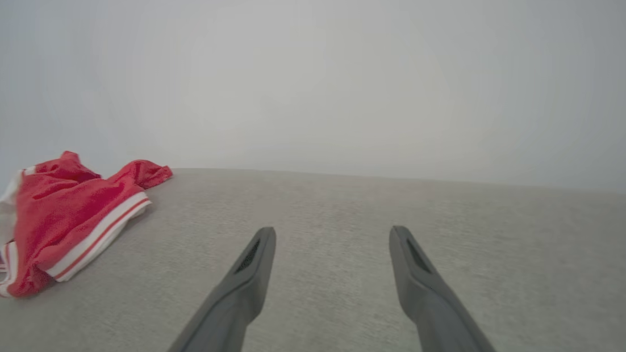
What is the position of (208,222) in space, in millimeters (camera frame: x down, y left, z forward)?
(54, 119, 325)

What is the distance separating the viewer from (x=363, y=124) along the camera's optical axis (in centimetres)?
48.2

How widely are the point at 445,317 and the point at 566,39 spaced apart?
42.2 cm

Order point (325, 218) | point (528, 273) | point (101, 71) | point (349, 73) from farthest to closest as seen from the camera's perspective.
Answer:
1. point (101, 71)
2. point (349, 73)
3. point (325, 218)
4. point (528, 273)

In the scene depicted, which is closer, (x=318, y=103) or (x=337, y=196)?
(x=337, y=196)

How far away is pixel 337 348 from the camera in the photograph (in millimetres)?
163

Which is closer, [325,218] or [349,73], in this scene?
[325,218]

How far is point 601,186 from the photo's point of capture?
36.8 cm

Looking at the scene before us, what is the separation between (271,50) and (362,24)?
16.4cm

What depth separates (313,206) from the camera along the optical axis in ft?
1.02

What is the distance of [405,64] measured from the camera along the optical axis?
16.12 inches

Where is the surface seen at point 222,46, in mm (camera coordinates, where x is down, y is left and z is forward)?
(-236, 164, 525)

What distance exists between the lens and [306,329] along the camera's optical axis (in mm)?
178

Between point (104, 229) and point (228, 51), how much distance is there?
36.6cm

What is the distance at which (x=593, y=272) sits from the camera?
170mm

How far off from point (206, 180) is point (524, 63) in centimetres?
47.8

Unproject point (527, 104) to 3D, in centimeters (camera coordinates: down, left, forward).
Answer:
(-9.7, -29.0, 36.7)

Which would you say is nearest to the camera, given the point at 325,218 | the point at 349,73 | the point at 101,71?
the point at 325,218

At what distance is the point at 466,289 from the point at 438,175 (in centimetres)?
31.7

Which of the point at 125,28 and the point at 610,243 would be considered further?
the point at 125,28

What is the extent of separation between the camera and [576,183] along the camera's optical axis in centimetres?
38.1

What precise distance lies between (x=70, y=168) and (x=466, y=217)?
482 mm

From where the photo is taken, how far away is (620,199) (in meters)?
0.23
